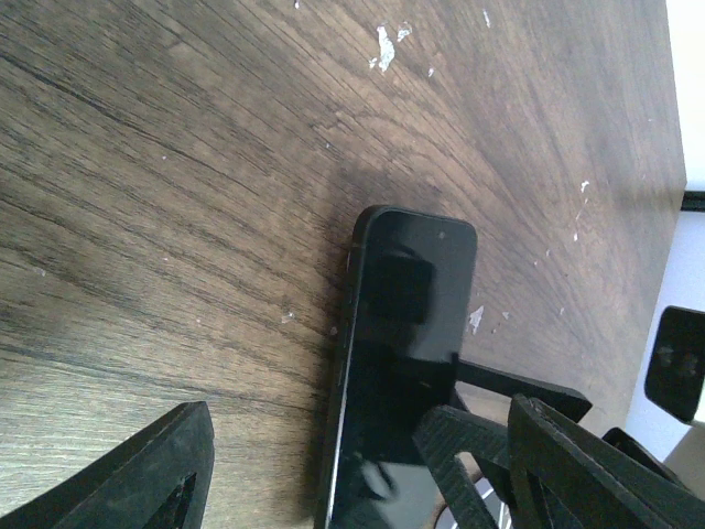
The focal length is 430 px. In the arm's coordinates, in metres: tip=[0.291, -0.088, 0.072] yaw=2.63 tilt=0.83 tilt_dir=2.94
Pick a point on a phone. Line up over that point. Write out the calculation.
Phone: pixel (410, 259)
Spot straight below the gripper: (213, 349)
Offset right in the picture ≈ 0.074 m
Offset up in the picture ≈ 0.022 m
Picture right, in the arm's axes = (cos(yaw), sin(yaw)) = (cos(2.63), sin(2.63)) = (-0.872, 0.490)
Picture up, in the arm's axes = (-sin(yaw), cos(yaw)) = (-0.490, -0.872)
Move = offset right × picture right + offset up × picture up = 0.074 × (-0.872, 0.490) + 0.022 × (-0.490, -0.872) = (-0.075, 0.017) m
Target = tip + move = (0.291, -0.088) + (-0.075, 0.017) = (0.216, -0.071) m
Length of the move = √((-0.075)² + 0.017²) = 0.077 m
Lined up before the move (within 0.02 m)? 0.077 ≥ 0.02, so no
